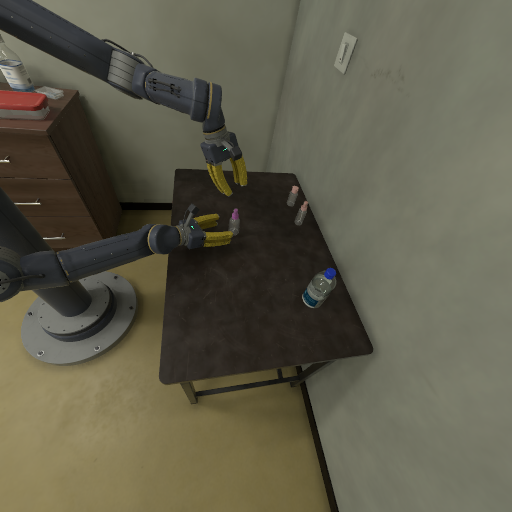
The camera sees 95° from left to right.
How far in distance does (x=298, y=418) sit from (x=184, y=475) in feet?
1.823

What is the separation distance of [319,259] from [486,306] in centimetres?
50.6

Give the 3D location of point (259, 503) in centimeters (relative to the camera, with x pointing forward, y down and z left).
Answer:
(96.1, 102.0, -1.4)

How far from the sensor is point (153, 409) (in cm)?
110.0

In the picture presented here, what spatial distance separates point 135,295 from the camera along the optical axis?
4.539 ft

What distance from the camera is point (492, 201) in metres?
0.401

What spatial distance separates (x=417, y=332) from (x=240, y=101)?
1463 mm

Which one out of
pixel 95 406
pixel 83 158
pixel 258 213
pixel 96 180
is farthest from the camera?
pixel 96 180

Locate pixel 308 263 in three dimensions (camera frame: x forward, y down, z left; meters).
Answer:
(0.865, 0.028, -0.195)

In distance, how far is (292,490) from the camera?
99.9cm

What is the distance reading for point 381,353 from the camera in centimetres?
67.0

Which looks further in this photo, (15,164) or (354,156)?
(15,164)

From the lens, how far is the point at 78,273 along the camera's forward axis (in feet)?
1.822

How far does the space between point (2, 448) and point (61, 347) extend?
15.56 inches

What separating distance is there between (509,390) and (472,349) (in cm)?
7.1

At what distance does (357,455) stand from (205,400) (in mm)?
695

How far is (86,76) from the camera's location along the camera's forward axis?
3.898ft

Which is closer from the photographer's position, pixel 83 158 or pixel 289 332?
pixel 289 332

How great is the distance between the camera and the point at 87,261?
0.561 metres

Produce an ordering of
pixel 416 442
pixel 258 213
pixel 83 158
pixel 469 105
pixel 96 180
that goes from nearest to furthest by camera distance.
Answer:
pixel 469 105 < pixel 416 442 < pixel 258 213 < pixel 83 158 < pixel 96 180

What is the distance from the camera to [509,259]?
381 mm

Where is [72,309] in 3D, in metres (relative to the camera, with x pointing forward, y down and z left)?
(1.127, 0.259, 0.887)
